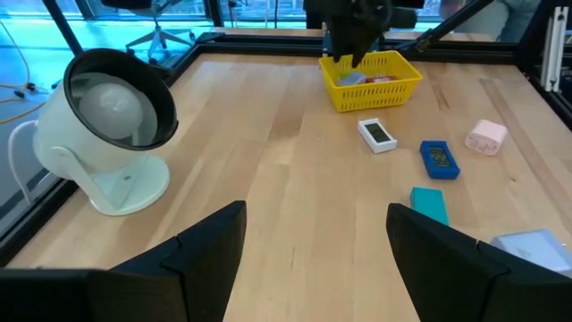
<question>Would shifting the gripper to the right, as the camera sees it, shrink its sideways misalignment with the white lamp-like fixture?</question>
<answer>no</answer>
<question>After a horizontal flip of the image, would the teal block at pixel x=427, y=199 sit on the left side of the white lamp-like fixture?</question>
<answer>yes</answer>
